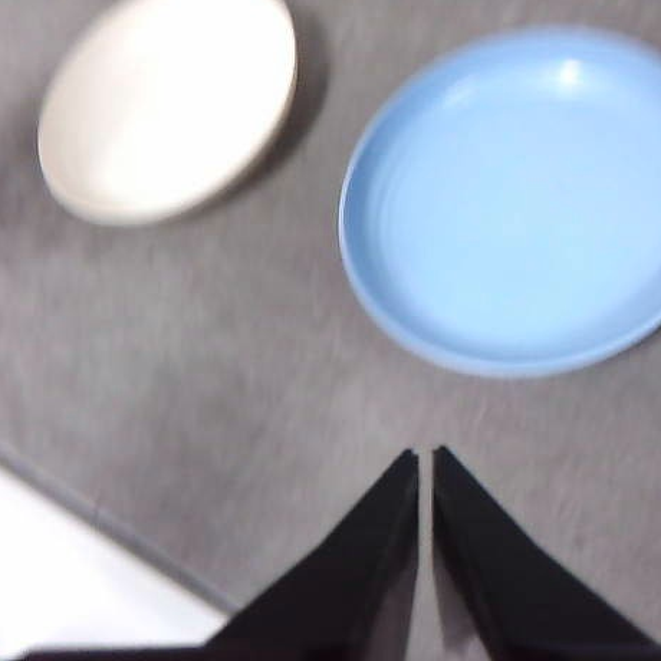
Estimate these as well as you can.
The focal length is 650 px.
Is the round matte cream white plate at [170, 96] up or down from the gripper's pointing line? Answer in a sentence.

Move the gripper up.

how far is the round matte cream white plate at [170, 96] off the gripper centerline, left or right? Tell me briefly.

176 mm to the left, approximately.

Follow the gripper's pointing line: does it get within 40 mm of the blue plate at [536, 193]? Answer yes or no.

No.

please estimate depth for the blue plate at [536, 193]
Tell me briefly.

About 355 mm.

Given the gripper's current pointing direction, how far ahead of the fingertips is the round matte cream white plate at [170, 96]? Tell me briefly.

375 mm ahead.

